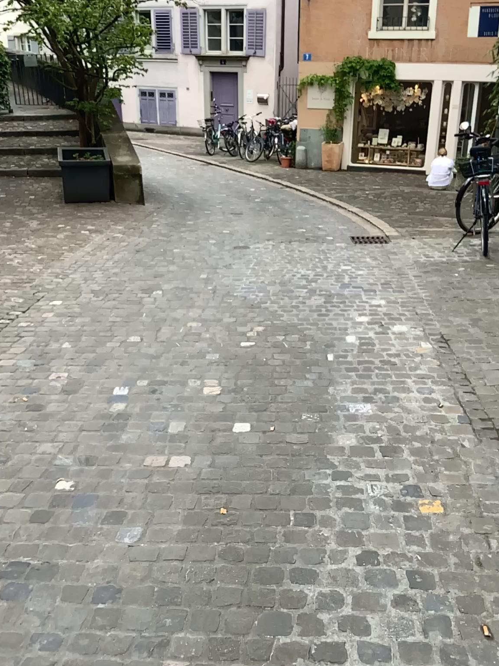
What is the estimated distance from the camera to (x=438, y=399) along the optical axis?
138 inches

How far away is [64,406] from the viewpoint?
3514 mm

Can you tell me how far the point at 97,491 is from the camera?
277 cm

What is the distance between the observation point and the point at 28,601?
2.18 meters

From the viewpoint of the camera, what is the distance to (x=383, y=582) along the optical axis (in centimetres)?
223

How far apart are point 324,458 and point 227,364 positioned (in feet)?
3.83

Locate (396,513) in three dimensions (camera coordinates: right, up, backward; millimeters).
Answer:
(539, -663, -2575)

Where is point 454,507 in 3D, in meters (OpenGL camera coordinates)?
(0.76, -0.65, -2.60)

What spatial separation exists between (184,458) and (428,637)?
1.31 m

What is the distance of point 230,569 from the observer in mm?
2309

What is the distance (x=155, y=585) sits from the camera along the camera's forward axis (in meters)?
2.24

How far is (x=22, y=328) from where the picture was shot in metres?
4.65

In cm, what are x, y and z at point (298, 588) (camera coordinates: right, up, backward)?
(15, -80, -221)

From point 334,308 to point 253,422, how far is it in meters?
1.81

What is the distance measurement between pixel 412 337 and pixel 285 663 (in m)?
2.71

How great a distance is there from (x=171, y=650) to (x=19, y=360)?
2.52m

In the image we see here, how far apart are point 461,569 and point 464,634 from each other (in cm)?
29

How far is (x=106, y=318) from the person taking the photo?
189 inches
